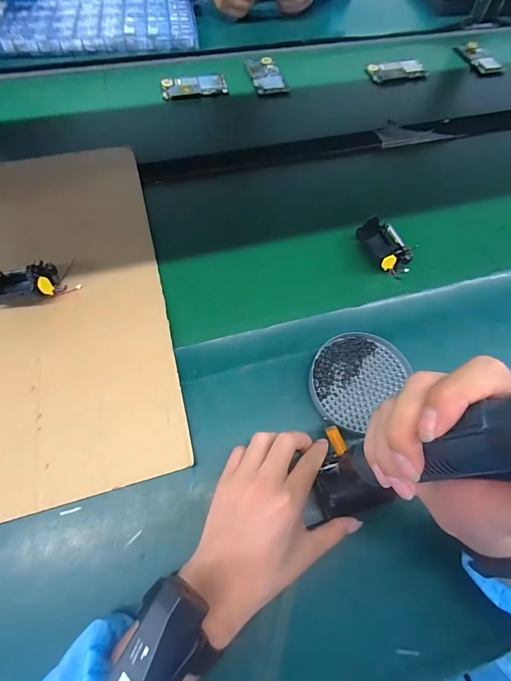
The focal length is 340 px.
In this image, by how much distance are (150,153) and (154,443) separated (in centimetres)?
59.7

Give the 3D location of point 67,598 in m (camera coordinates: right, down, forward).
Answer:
(-0.169, 0.233, 0.303)

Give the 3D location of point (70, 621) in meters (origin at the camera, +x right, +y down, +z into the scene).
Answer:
(-0.164, 0.249, 0.298)

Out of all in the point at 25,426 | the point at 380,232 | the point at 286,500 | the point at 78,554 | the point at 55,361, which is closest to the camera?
the point at 286,500

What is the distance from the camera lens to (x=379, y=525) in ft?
1.11

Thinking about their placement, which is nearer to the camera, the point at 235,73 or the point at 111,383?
the point at 111,383

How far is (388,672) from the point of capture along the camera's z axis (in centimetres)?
29.0

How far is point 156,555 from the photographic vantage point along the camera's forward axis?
1.053 feet

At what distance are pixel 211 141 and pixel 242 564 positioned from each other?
72.8cm

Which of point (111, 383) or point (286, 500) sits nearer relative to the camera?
point (286, 500)

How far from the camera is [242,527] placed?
273mm

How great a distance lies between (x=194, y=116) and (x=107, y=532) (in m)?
0.70

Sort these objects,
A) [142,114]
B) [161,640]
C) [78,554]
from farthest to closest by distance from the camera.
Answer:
1. [142,114]
2. [78,554]
3. [161,640]

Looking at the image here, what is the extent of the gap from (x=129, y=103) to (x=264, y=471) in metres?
0.68

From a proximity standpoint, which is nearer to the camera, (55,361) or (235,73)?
(55,361)

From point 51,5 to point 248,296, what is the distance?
81.8 cm

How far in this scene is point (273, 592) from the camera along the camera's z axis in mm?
261

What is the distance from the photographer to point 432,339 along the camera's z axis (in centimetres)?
42.5

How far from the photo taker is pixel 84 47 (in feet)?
2.12

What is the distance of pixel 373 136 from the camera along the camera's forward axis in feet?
1.94

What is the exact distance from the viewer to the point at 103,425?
352mm

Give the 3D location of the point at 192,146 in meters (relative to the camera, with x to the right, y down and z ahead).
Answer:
(-0.130, -0.399, 0.689)

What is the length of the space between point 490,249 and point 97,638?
64.8 centimetres
